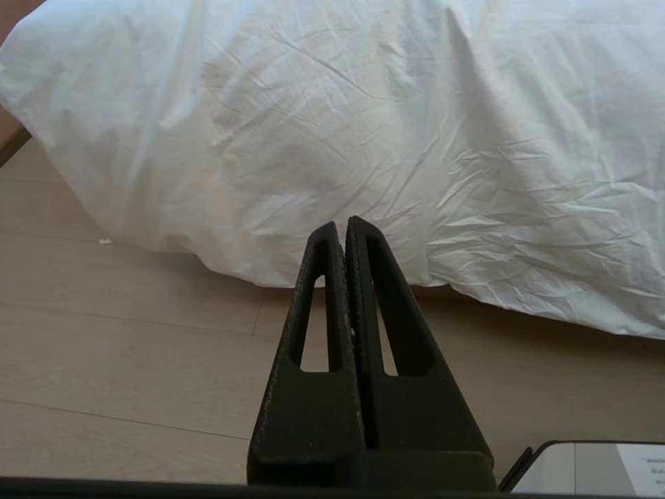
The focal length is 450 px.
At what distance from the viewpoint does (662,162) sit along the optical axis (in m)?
0.496

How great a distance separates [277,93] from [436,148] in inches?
7.91

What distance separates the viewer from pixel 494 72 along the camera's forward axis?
0.497 meters

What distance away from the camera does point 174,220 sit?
2.164 ft

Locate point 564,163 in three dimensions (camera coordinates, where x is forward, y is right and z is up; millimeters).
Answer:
(513, 253, 94)

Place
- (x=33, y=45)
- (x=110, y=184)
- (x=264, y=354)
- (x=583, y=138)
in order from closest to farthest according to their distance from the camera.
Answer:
(x=583, y=138) < (x=33, y=45) < (x=110, y=184) < (x=264, y=354)

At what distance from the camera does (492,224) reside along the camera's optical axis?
23.41 inches

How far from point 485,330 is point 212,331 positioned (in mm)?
524

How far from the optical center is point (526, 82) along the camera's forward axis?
498 mm

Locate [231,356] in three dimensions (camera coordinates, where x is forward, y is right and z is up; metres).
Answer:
(0.839, -0.189, -0.200)

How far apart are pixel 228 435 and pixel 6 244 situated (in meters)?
0.752

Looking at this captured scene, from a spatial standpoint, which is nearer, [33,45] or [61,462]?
[33,45]

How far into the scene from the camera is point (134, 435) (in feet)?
2.411

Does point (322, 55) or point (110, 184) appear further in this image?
point (110, 184)

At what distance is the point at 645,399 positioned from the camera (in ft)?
2.578

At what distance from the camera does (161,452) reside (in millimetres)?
716

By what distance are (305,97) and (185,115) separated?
156 millimetres

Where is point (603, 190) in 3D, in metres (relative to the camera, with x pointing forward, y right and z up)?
(0.516, 0.297, 0.065)

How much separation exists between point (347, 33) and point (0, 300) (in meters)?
0.911

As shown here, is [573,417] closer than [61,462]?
No

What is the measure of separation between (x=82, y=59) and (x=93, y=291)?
0.539 m

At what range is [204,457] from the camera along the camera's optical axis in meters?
0.713

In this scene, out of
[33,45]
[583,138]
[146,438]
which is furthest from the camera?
[146,438]
